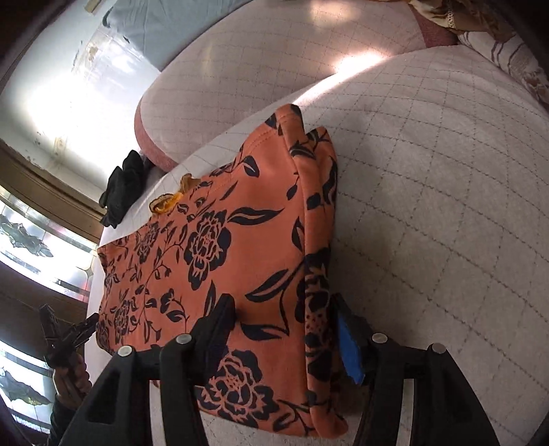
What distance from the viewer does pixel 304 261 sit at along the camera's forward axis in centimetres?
11.1

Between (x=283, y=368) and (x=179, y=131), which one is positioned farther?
(x=179, y=131)

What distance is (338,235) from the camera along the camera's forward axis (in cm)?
14.5

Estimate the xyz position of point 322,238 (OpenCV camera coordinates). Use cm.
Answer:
(2.4, -0.2, 11.6)

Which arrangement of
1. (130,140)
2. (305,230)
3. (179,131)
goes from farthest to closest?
(130,140) > (179,131) > (305,230)

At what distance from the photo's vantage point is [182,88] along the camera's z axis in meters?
0.321

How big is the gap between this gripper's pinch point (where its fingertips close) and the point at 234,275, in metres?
0.034

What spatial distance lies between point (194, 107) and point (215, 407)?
0.478 meters

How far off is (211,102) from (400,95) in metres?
0.342

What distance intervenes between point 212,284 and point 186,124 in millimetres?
402

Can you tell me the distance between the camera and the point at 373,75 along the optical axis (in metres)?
0.206

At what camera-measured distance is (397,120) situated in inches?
6.03

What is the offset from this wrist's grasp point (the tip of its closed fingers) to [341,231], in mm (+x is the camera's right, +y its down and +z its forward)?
(43, -44, 15)

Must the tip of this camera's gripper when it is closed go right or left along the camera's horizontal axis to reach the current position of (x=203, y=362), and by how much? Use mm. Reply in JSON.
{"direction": "left", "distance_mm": 29}

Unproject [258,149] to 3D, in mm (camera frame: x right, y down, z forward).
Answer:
(-17, -81, 174)

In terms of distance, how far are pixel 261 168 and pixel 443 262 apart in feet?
0.495

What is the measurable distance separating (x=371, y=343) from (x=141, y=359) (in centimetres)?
9.1

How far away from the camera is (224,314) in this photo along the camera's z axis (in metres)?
0.098

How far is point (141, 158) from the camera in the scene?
51.0cm

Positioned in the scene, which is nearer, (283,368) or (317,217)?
(283,368)

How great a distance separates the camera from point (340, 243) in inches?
5.57

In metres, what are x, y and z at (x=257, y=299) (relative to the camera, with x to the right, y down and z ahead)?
(-0.012, 0.032, 0.117)

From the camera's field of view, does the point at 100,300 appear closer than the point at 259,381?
No

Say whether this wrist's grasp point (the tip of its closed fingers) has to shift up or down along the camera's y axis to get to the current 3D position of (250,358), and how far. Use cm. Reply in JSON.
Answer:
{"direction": "down", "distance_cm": 2.7}

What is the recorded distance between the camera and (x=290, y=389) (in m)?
0.088

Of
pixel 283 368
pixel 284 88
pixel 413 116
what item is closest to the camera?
pixel 283 368

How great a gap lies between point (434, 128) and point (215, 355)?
225 millimetres
